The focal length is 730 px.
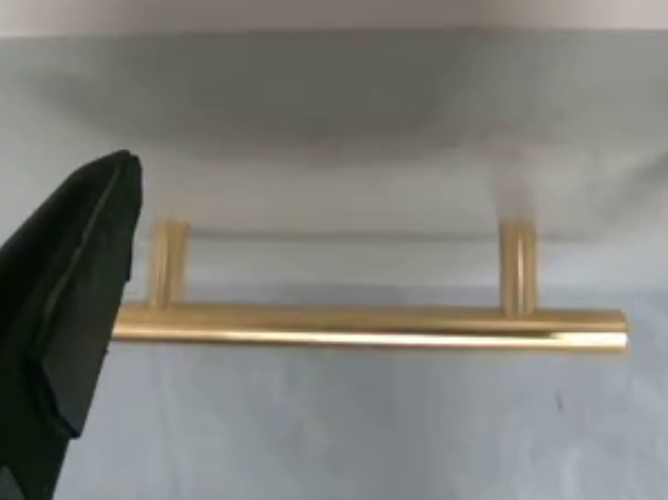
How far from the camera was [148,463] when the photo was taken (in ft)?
2.23

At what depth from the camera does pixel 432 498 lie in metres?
0.63

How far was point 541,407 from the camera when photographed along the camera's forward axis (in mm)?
636

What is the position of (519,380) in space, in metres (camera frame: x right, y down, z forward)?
(0.163, 0.113, 0.643)

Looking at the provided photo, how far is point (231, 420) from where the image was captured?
67.5 cm

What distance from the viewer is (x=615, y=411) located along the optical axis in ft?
2.06

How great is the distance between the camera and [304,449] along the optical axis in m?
0.66

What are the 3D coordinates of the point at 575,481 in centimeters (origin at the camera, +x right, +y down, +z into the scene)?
(20.3, 19.3, 61.9)

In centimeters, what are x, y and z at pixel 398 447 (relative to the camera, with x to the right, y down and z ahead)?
(5.7, 17.1, 64.7)

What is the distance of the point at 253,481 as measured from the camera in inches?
26.16

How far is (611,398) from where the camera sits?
0.63 metres

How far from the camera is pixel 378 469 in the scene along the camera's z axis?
64.6 centimetres
